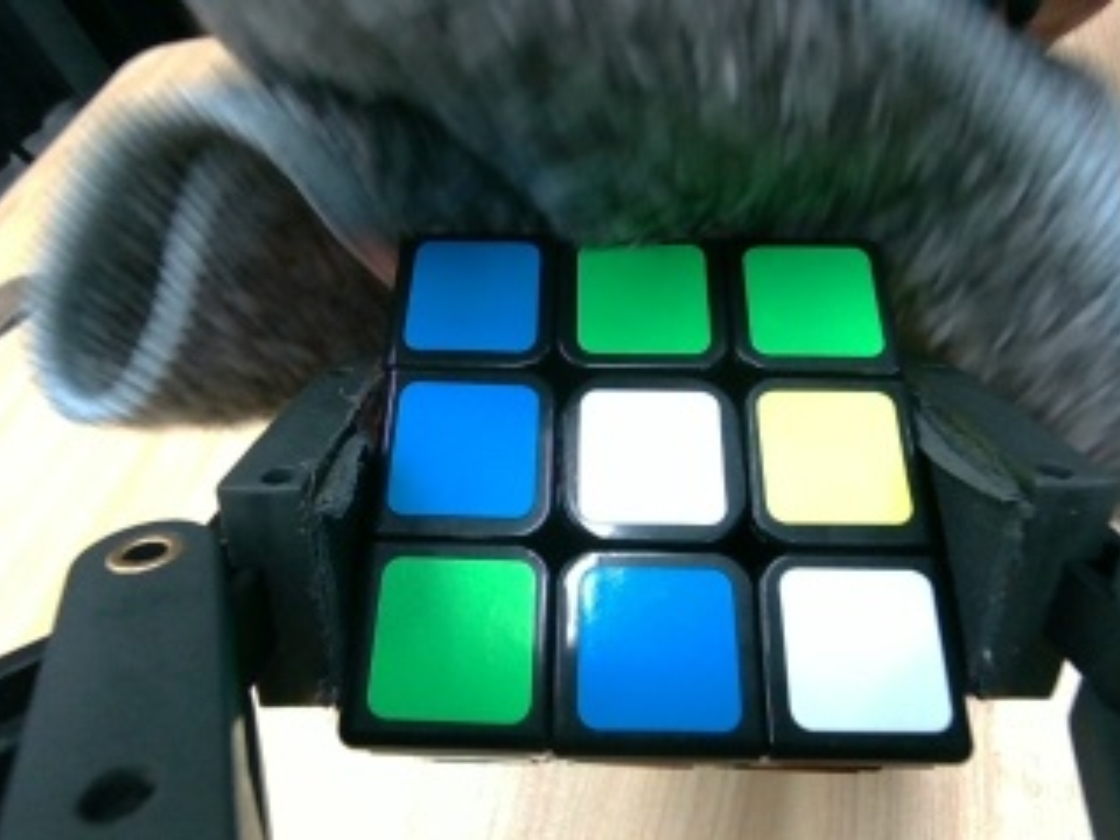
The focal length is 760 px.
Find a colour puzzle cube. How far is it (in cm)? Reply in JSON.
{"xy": [649, 568], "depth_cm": 8.0}
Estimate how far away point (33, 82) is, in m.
1.85
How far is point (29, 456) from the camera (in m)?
0.30
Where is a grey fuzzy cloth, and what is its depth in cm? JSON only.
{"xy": [600, 120], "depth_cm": 9.5}
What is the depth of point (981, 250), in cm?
10.8
